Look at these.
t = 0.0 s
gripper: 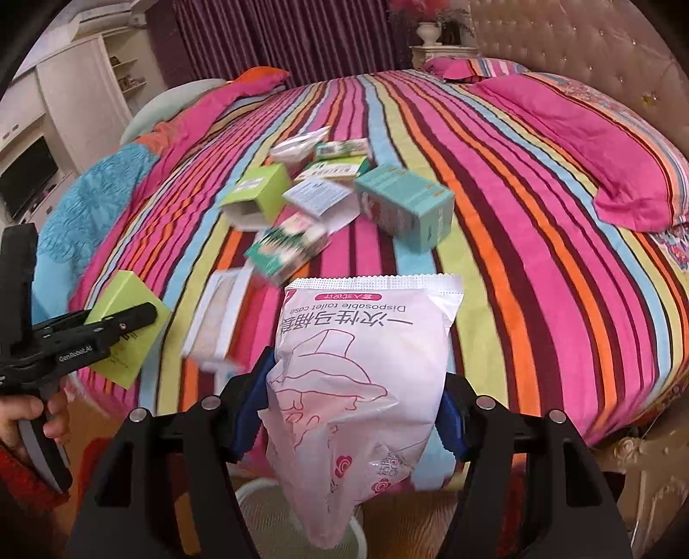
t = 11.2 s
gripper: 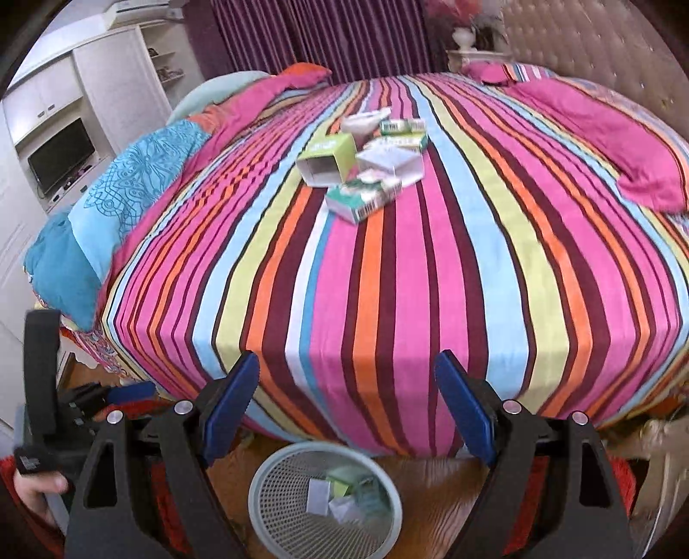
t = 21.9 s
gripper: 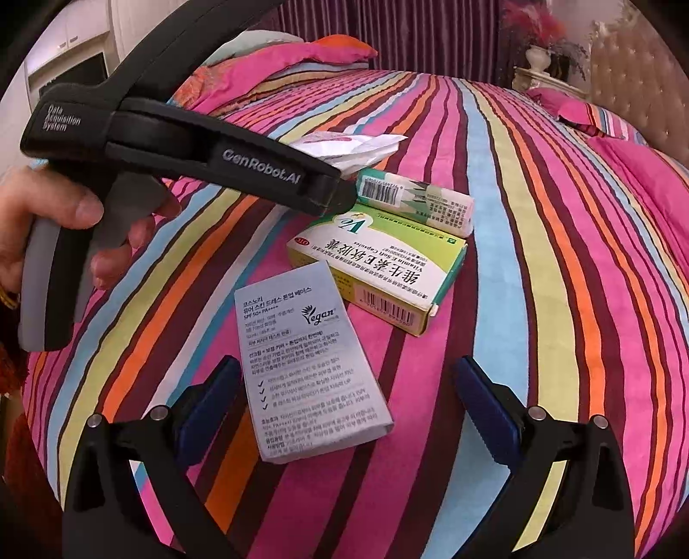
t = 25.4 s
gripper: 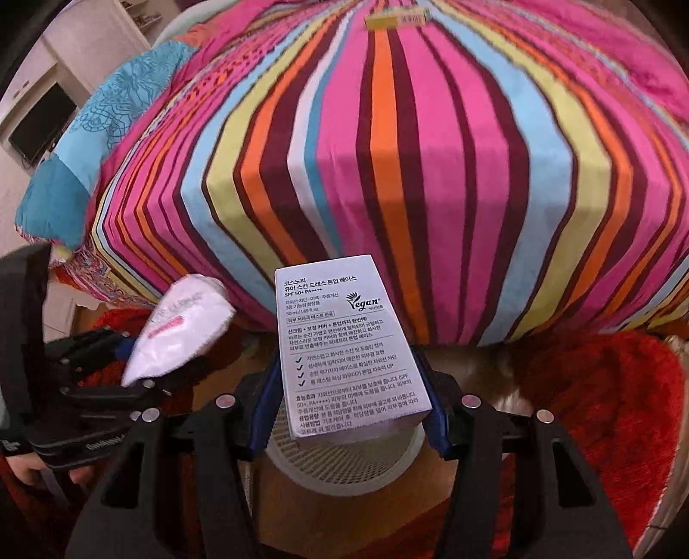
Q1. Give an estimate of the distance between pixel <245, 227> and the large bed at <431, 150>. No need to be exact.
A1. 15 centimetres

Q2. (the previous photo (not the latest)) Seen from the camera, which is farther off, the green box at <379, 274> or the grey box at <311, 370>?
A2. the green box

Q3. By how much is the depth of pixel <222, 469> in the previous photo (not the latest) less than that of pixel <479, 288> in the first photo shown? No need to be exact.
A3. 10 centimetres

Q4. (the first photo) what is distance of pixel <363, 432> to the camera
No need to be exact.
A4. 7 centimetres

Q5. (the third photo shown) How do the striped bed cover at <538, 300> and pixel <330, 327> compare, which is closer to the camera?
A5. pixel <330, 327>

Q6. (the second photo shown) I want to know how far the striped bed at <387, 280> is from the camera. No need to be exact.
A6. 21 centimetres

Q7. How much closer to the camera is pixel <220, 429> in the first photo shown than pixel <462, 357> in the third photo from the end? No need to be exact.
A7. 10 centimetres

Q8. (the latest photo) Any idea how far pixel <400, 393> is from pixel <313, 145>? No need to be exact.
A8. 15 centimetres

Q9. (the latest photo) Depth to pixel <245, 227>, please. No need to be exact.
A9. 20 centimetres

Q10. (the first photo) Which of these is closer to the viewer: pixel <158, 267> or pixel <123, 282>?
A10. pixel <123, 282>

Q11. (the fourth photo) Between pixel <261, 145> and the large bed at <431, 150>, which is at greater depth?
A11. pixel <261, 145>

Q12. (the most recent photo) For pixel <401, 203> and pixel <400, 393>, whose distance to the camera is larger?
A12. pixel <401, 203>

